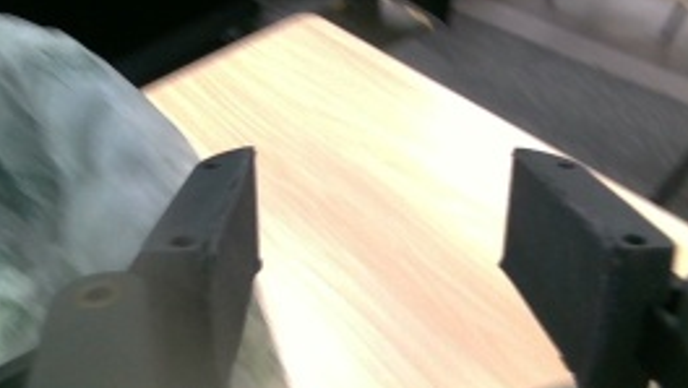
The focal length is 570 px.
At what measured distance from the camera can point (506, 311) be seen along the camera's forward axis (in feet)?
1.287

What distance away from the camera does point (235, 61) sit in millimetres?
616

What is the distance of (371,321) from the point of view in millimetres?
394

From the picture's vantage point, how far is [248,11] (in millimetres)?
1716

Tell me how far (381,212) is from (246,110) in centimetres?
18.7

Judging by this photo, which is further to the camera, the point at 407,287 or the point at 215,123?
the point at 215,123

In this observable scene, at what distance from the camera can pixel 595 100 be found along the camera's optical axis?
152.1 centimetres

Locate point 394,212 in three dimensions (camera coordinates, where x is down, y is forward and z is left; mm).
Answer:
(14, 457, -41)

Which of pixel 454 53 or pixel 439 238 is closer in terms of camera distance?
pixel 439 238

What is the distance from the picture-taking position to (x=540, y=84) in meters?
1.581

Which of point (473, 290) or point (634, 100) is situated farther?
point (634, 100)

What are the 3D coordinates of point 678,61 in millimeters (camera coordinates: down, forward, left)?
(-383, 1609, -963)

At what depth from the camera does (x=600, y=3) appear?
1840 mm

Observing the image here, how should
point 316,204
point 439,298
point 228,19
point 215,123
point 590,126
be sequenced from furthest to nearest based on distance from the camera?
point 228,19
point 590,126
point 215,123
point 316,204
point 439,298

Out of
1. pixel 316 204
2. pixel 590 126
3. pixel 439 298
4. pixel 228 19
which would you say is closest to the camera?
pixel 439 298

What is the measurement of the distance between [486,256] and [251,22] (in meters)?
1.485

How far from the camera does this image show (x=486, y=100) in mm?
1550

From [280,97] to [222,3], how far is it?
1207 mm

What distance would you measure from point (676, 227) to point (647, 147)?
1090 millimetres

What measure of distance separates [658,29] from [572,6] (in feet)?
0.886

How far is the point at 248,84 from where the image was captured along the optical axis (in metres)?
0.587

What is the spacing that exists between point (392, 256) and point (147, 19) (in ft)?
4.319

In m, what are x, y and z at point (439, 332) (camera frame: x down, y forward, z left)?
(0.091, 0.385, -0.063)
